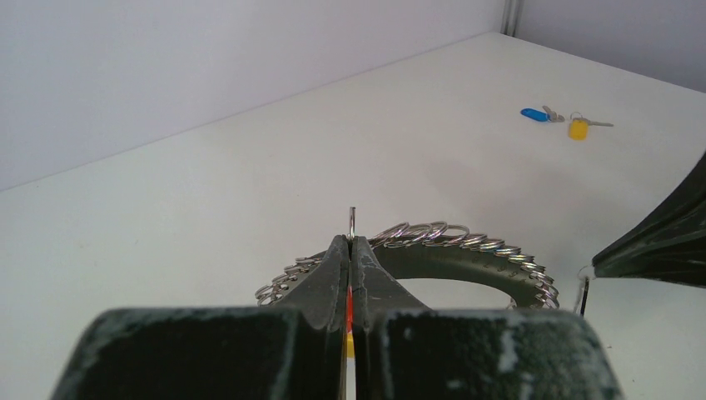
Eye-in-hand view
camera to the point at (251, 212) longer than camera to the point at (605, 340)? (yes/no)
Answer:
yes
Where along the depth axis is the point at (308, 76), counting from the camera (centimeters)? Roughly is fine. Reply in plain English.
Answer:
Somewhere near 71 cm.
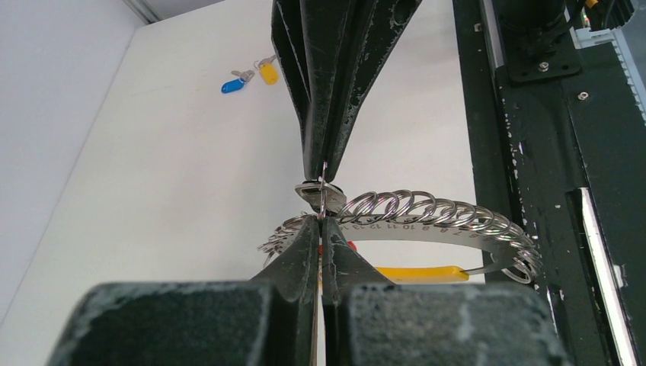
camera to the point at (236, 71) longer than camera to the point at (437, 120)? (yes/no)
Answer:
yes
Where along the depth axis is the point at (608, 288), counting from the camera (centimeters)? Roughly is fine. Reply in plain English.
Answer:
Somewhere near 27 cm.
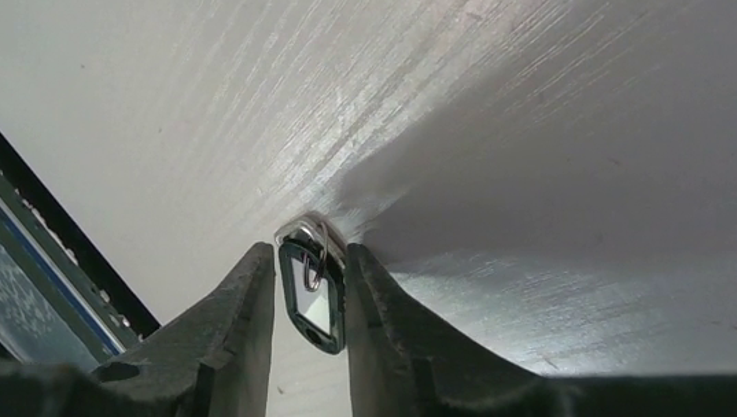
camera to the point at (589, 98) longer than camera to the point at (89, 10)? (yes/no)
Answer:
no
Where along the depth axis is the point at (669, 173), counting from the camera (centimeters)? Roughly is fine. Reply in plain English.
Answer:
Somewhere near 9 cm.
